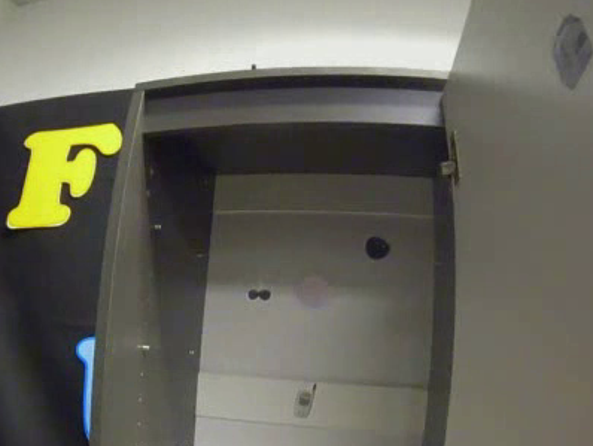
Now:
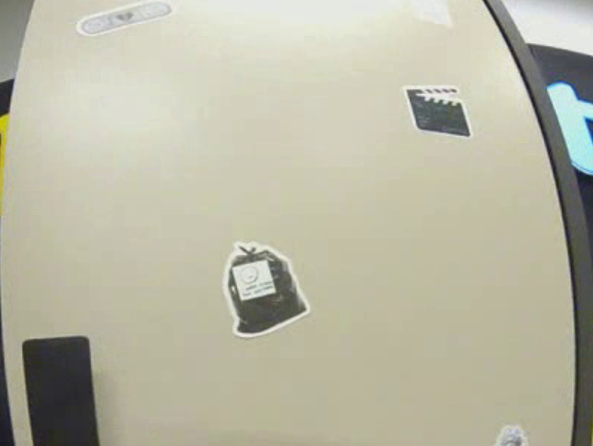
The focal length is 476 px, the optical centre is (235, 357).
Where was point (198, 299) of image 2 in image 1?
moved
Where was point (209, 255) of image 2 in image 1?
moved
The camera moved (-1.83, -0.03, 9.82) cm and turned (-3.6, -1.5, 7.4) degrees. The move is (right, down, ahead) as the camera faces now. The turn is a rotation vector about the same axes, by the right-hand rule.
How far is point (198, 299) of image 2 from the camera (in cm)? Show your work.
Match in image 1: it moved, so can't triangulate
Depth by eye ~ 31.7 cm
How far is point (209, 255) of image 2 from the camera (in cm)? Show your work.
Match in image 1: it moved, so can't triangulate
Depth by eye ~ 31.4 cm
